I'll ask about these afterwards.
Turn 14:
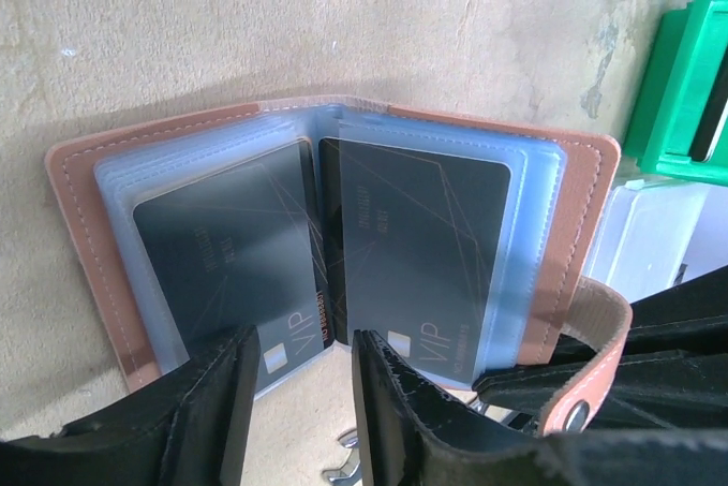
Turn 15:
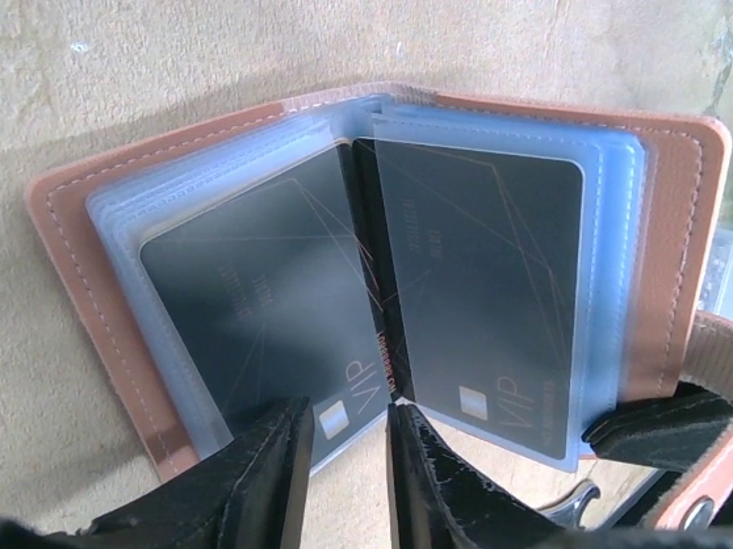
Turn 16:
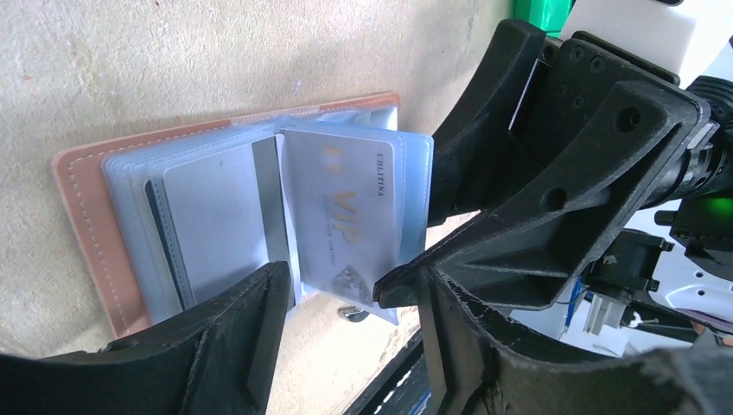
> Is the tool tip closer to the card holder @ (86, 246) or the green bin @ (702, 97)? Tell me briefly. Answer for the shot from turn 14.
Should be the card holder.
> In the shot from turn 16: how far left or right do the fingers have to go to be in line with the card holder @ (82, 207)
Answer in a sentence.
That's 8.5 cm left.
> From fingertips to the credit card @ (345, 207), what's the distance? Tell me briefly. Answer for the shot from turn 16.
Around 2.6 cm to the credit card @ (345, 207).
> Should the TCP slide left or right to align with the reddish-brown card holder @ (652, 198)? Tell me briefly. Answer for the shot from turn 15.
Right, I think.
